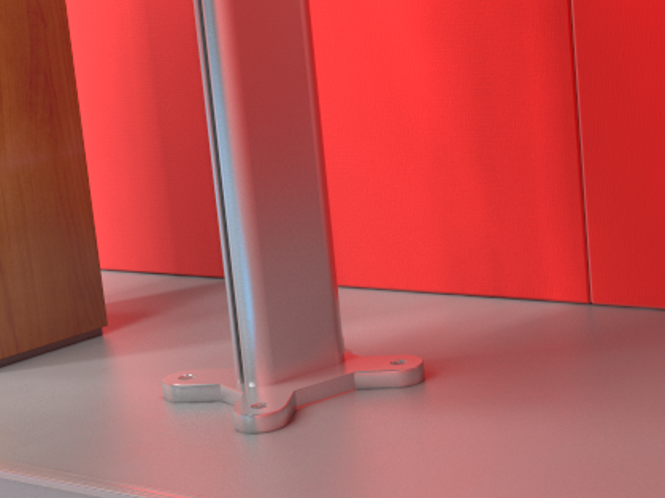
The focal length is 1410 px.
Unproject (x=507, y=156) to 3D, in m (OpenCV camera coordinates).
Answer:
(0.25, -0.13, 2.01)

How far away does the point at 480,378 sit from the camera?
5.62 feet

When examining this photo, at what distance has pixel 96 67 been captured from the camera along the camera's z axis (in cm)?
242

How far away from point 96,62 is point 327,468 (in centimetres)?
117

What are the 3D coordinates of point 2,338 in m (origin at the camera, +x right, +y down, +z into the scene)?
(-0.46, 0.12, 1.96)

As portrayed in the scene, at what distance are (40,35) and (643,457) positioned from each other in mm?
1037

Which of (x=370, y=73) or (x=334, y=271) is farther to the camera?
(x=370, y=73)

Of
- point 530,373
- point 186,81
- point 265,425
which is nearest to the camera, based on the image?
point 265,425

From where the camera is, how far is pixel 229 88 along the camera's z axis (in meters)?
1.62

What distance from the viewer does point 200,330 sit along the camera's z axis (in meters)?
2.06

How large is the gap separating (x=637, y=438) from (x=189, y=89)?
1.11m

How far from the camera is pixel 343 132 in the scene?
7.08ft

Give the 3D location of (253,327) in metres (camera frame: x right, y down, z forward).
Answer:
(-0.09, 0.09, 1.68)

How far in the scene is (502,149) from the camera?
201 cm

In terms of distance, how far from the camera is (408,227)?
2132 millimetres

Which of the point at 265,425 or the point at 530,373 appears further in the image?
the point at 530,373

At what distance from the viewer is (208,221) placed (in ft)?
7.73

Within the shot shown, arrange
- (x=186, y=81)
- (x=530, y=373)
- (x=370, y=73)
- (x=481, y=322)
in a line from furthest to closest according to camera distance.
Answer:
(x=186, y=81), (x=370, y=73), (x=481, y=322), (x=530, y=373)

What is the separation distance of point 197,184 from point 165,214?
0.10 metres

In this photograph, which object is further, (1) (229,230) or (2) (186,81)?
(2) (186,81)

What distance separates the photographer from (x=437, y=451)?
1488mm

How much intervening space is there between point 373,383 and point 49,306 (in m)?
0.55

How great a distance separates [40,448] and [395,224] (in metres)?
0.73
